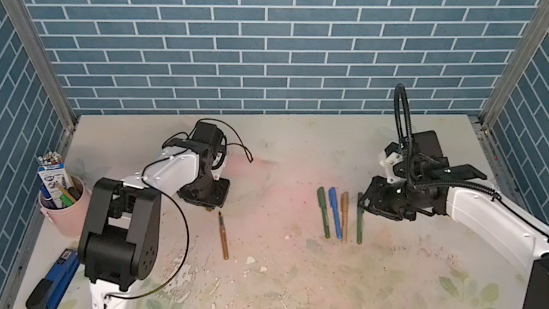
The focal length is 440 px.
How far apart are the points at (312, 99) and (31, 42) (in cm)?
72.0
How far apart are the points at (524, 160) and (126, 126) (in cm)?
105.9
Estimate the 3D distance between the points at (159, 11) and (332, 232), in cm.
64.7
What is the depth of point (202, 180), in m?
0.88
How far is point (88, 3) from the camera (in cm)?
99.8
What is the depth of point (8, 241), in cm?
98.3
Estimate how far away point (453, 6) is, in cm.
101.0
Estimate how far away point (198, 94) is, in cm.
121.3
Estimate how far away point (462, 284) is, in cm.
93.0
